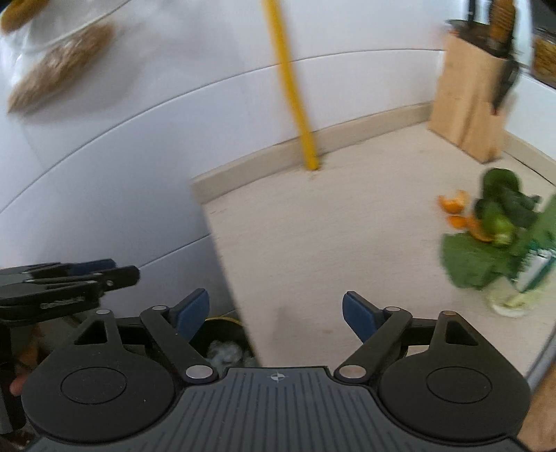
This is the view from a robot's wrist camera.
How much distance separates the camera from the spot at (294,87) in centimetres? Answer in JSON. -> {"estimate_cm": 33.8}
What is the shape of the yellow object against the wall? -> It is long, narrow and nearly straight, like a strip.
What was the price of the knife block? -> The photo cannot show that.
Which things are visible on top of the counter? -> A knife block, green leafy items and small orange pieces.
